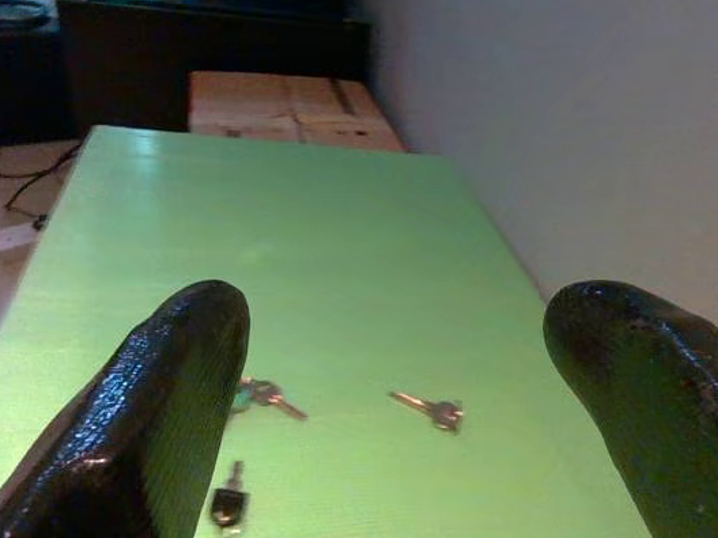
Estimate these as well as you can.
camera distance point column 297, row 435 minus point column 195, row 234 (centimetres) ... -15.1
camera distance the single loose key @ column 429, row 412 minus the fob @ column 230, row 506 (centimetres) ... 8.3
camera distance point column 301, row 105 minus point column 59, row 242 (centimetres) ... 43.7
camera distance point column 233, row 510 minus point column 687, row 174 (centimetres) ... -5.7
